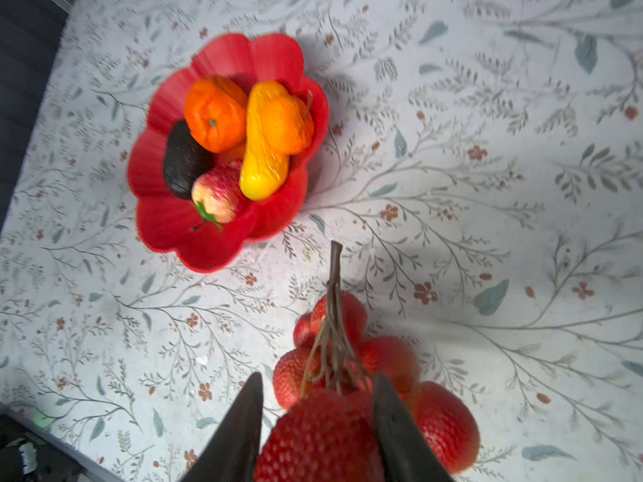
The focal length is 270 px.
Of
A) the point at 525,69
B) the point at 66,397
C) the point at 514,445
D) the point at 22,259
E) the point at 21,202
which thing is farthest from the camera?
the point at 21,202

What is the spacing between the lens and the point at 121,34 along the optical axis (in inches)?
18.54

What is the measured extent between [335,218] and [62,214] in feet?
1.540

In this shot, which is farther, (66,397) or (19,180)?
(19,180)

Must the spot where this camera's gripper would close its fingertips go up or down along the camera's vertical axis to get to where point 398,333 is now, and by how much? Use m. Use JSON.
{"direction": "down", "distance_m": 0.027}

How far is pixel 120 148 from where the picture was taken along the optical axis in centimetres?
41.9

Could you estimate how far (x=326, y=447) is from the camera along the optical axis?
0.065 metres

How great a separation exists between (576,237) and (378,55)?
0.245m

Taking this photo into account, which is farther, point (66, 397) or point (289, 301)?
point (66, 397)

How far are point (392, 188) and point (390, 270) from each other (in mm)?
74

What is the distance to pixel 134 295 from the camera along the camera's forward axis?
356 mm

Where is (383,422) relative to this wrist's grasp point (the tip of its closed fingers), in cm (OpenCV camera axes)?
(1.7, -0.6, -2.8)

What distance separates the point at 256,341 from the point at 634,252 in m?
0.319

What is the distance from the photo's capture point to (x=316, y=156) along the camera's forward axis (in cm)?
29.7

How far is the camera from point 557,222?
0.213 m

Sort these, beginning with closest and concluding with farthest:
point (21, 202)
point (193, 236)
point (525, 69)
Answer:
point (525, 69) < point (193, 236) < point (21, 202)

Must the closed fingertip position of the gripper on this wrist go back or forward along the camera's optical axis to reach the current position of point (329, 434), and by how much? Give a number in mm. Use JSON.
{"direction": "back", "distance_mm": 27}

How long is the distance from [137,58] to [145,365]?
0.452 meters

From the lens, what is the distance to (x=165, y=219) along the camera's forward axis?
0.316 m

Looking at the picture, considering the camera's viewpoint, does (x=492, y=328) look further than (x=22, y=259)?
No

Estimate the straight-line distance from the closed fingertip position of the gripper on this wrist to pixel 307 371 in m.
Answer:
0.071

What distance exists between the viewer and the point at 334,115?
299mm

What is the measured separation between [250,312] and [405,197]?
0.195 metres

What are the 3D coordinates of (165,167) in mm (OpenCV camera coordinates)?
(-176, -78, 304)

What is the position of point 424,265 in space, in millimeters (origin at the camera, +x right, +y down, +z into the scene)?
(91, 20, 242)

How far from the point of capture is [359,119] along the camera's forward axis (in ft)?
0.941

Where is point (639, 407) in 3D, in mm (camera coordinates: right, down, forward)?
(210, 103, 182)
